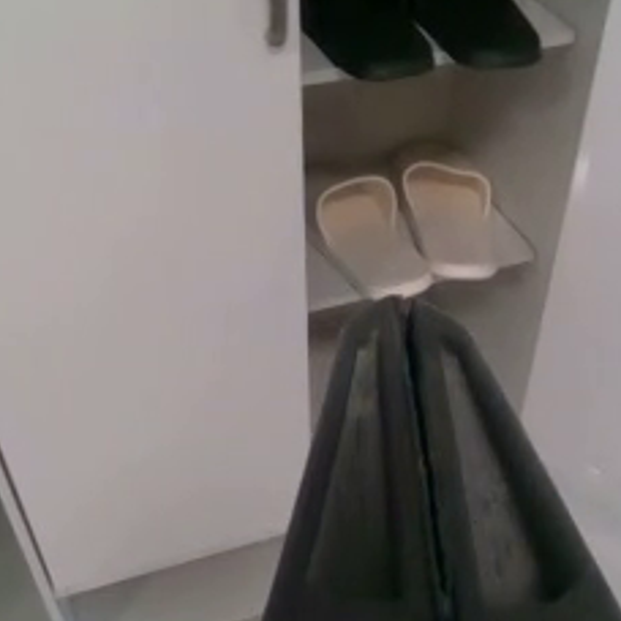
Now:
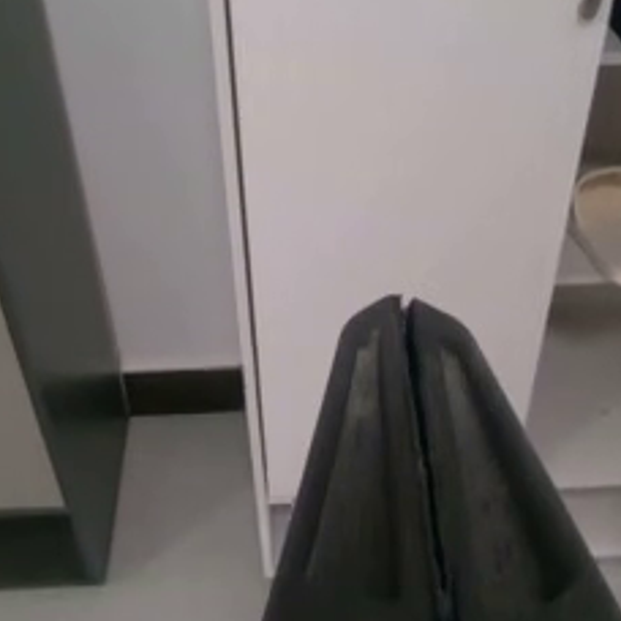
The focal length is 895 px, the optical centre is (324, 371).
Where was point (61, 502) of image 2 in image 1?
out of view
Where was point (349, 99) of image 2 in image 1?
[28, 167]
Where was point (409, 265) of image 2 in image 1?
[145, 328]
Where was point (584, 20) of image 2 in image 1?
[274, 47]
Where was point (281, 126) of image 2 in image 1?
out of view
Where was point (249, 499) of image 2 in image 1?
[32, 595]
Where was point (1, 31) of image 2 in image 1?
out of view
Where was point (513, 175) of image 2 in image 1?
[234, 218]
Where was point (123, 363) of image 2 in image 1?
out of view
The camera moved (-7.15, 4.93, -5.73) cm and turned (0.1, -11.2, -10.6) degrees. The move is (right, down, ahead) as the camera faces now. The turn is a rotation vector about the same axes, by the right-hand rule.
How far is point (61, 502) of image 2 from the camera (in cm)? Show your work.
Match in image 1: out of view, so can't triangulate
Depth ≈ 101.1 cm
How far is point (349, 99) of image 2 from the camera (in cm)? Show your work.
Match in image 1: (28, 167)
Lens distortion: small
Corrected for the turn = (28, 167) rotated by (-0.1, 11.2, 10.6) degrees = (252, 143)
Disparity in x = 252 - 349 = -97 px
Pixels from centre = 252 - 324 = -72 px
Depth = (focal length · move right - pixels from centre · move ahead) / disparity = (895 · (-7.15) - (-72) · (-5.73)) / (-97) = (-6399.25 - 412.56) / (-97) = -6811.81 / (-97) = 70.2 cm
